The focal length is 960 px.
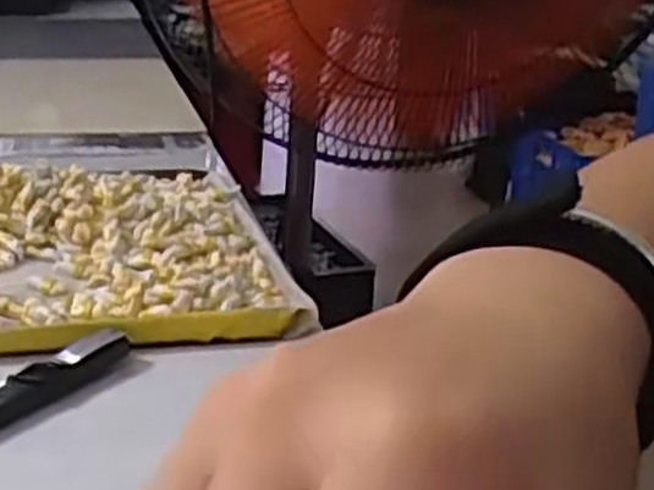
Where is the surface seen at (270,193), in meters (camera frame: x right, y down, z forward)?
(-0.137, -0.123, 2.312)

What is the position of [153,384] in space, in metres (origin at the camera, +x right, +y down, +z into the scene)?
(-0.063, 0.050, 0.344)

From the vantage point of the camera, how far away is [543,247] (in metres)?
0.214

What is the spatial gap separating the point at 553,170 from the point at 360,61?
186.2cm

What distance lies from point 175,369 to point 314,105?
0.457m

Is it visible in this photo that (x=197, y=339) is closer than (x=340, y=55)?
Yes

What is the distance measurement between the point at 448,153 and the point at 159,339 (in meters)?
0.572

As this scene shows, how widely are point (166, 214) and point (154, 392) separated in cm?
15.2

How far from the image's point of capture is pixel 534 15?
1191 millimetres

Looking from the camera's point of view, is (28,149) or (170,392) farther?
(28,149)

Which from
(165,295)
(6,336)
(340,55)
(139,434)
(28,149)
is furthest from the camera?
(340,55)

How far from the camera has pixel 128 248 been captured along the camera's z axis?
458 mm

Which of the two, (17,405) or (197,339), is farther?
(197,339)

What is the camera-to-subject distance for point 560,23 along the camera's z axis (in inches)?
49.96

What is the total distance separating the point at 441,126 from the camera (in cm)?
86.6

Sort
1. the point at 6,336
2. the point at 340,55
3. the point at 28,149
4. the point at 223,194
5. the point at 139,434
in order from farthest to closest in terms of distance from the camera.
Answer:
1. the point at 340,55
2. the point at 28,149
3. the point at 223,194
4. the point at 6,336
5. the point at 139,434

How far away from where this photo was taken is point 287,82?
0.770 m

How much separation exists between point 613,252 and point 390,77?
1.889 ft

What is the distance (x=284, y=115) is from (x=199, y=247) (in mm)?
367

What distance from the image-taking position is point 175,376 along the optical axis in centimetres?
35.5

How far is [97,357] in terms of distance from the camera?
356 mm

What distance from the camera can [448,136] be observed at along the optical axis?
0.885 meters

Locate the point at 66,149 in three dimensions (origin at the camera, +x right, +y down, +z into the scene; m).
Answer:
(-0.188, -0.069, 0.684)
